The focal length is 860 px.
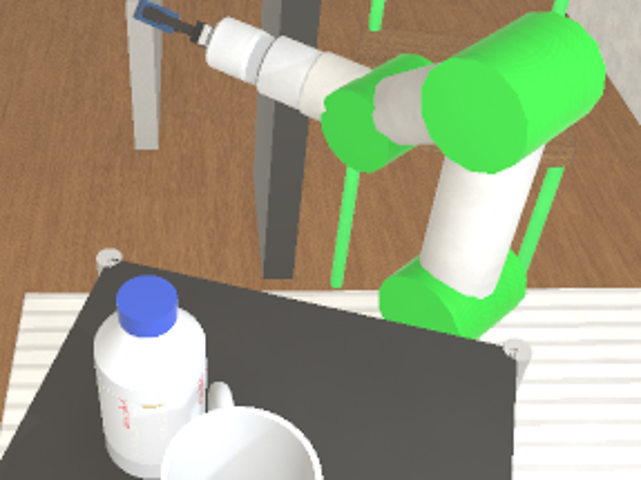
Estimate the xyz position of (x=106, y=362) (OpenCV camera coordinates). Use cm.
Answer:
(-10.7, 6.2, 42.7)

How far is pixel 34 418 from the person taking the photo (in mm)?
498

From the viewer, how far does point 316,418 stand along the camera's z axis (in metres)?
0.521

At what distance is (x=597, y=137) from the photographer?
100.53 inches

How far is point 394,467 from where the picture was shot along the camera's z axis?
50.4 centimetres

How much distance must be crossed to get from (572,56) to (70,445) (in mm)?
381

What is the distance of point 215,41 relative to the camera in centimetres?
74.2

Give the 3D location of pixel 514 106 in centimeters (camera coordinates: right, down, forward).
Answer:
(11.2, -7.9, 52.7)

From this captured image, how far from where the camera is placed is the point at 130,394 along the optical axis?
42.6 cm

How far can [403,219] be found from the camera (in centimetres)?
223.3

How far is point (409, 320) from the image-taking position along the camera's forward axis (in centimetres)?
69.6
